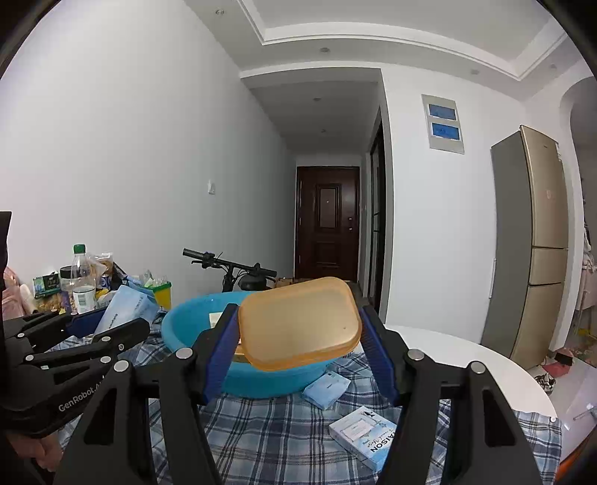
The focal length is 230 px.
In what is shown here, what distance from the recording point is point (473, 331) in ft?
4.69

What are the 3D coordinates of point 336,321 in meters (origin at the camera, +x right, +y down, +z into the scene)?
(0.018, 0.033, 0.100)

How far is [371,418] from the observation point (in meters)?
0.21

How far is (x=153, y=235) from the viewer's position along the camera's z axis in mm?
976

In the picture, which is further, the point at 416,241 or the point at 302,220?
the point at 302,220

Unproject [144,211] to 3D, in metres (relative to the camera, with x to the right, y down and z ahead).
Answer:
(-0.720, -0.179, 0.904)

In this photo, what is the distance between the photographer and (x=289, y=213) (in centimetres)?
397.8

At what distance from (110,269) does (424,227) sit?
1825mm

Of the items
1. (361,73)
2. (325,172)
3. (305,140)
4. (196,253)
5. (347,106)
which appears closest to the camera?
(196,253)

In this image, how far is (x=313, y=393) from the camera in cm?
28.0

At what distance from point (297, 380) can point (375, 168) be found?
3124mm

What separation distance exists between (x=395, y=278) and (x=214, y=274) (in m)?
1.33

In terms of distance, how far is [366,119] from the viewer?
8.303 ft

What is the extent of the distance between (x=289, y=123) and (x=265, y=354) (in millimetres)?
3307

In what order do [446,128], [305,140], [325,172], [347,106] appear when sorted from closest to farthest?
[446,128] → [347,106] → [305,140] → [325,172]

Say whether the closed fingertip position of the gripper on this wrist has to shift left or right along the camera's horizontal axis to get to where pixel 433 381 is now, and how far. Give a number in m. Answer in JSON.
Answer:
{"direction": "right", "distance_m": 0.041}

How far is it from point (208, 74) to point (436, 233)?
200.7 cm

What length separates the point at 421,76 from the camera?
1.32 metres

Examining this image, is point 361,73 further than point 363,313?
Yes

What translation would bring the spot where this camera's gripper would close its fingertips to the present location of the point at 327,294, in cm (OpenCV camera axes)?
(1.4, -1.5, -2.1)

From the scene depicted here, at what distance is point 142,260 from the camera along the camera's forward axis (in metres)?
0.91

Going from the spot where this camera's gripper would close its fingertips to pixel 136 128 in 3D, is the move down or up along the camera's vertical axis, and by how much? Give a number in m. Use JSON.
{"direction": "up", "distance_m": 0.590}

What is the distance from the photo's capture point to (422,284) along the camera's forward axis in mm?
1512

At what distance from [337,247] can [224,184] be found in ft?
9.76

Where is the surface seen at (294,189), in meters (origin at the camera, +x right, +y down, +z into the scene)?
(-0.042, -1.142, 4.287)

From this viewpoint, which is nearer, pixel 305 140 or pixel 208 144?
pixel 208 144

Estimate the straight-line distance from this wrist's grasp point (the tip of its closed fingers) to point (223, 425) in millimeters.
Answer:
241
